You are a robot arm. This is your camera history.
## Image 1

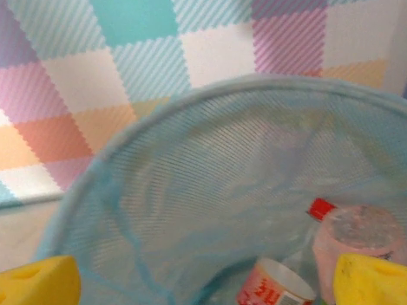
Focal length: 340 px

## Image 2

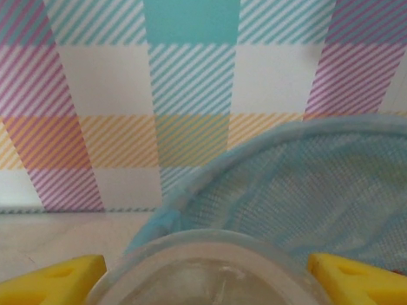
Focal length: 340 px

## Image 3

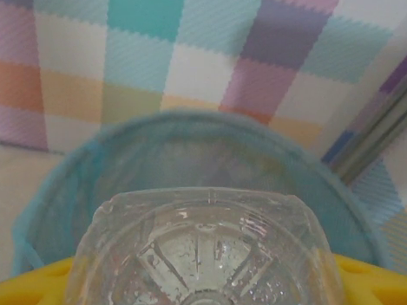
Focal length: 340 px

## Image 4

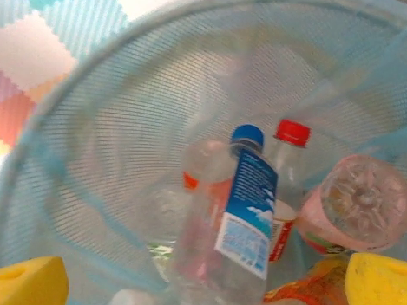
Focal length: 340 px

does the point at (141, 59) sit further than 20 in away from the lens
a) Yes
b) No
b)

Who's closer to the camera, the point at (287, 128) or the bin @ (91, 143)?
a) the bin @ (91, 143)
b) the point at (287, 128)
a)

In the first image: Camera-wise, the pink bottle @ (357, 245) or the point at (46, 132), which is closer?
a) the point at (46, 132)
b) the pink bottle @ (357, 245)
b)

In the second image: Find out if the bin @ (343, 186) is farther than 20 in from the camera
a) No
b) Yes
a)

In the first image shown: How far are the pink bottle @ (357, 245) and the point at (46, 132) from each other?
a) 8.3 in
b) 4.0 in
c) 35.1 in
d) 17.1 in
d)

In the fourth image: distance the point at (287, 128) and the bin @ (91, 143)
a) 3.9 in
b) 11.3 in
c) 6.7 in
c)

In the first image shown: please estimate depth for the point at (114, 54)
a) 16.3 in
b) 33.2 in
a)

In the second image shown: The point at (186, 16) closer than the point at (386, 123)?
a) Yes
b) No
b)

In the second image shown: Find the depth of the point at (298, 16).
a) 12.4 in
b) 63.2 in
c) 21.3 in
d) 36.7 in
a)

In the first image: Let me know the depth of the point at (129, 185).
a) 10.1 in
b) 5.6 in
a)

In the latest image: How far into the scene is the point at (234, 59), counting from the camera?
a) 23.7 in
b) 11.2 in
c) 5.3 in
b)

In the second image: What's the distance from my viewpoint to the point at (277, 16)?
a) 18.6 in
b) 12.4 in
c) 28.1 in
b)

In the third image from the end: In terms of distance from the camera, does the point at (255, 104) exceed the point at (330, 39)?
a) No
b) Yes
b)

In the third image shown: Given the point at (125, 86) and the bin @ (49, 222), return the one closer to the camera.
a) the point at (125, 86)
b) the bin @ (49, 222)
b)

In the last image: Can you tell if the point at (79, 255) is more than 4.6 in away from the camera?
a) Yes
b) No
a)

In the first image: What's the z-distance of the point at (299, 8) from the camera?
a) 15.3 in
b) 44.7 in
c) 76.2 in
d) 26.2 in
a)

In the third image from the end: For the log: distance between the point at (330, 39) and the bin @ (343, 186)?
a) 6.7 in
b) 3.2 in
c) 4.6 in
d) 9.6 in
a)

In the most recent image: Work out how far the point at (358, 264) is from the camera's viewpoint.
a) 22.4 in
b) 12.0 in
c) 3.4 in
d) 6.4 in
c)

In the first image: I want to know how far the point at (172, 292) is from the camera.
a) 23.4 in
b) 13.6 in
b)

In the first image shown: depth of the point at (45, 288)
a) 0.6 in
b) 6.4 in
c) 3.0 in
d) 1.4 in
c)

